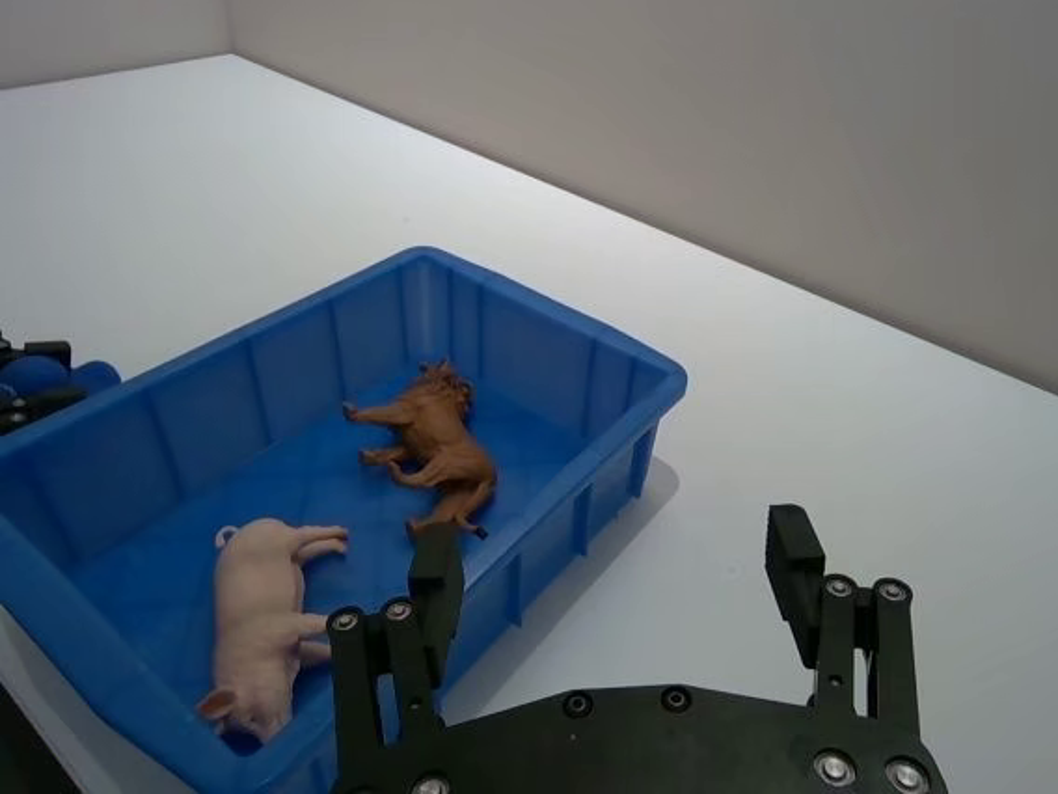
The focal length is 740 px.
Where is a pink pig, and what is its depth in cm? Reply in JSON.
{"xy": [263, 627], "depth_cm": 26.9}
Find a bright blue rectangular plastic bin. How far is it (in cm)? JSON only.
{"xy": [122, 485], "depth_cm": 31.0}
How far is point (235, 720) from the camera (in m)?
0.247
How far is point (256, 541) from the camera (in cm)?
29.8
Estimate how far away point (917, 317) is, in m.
0.522
